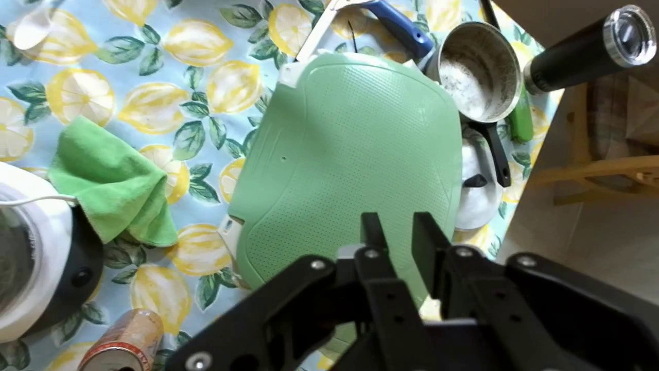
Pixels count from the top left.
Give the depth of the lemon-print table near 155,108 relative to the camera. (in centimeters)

48.5

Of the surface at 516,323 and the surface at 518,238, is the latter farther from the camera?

yes

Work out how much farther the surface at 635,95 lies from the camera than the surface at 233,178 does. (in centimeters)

67.2

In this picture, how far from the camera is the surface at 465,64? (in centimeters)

63.8

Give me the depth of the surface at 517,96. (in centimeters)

60.9

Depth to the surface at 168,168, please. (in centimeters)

48.5

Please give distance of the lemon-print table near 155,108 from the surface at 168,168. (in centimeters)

7.9

